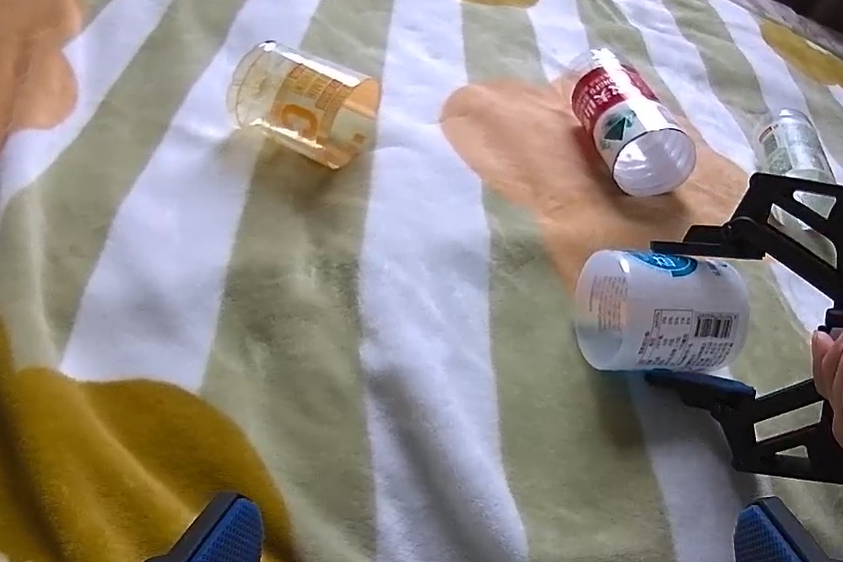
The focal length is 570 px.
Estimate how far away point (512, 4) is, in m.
0.52
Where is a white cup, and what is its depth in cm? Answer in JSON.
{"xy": [662, 319], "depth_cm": 24.4}
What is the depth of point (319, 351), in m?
0.23
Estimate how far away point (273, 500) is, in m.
0.19
